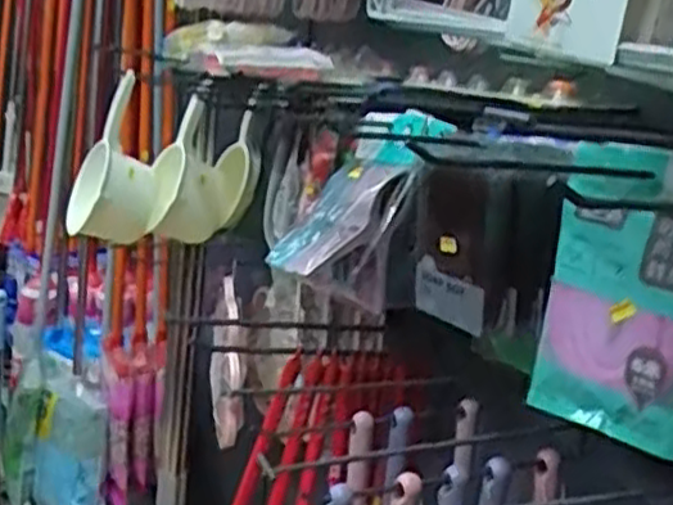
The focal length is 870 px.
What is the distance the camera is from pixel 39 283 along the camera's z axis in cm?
227.5

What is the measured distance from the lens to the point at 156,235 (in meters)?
1.499

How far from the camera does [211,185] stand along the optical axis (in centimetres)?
146.9

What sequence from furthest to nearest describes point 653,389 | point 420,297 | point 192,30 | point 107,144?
point 107,144 → point 192,30 → point 420,297 → point 653,389

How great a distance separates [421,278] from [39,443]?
1315 mm

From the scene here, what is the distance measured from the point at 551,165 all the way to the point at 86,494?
1.511 m

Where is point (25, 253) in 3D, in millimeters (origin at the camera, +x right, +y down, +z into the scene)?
(-885, 4, 2431)

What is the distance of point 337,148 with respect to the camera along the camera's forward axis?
93.1 cm

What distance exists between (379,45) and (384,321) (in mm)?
347

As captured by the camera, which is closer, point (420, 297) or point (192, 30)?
point (420, 297)

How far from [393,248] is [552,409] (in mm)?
214

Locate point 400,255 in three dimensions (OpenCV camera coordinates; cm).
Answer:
(6.2, 0.2, 84.8)

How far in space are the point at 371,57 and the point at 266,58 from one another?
26.1 cm

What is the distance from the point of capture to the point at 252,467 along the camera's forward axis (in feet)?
3.365

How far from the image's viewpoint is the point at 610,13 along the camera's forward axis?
45.3cm

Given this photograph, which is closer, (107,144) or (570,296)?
(570,296)

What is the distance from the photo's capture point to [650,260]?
0.645 m

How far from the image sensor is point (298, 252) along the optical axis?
86.6 centimetres

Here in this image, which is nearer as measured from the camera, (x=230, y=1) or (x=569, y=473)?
(x=569, y=473)

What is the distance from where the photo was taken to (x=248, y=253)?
1.457 metres

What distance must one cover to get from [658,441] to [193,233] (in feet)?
3.187

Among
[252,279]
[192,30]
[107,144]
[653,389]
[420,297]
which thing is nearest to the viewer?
[653,389]

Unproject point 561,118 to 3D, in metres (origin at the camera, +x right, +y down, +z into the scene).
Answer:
(0.211, -0.125, 0.817)
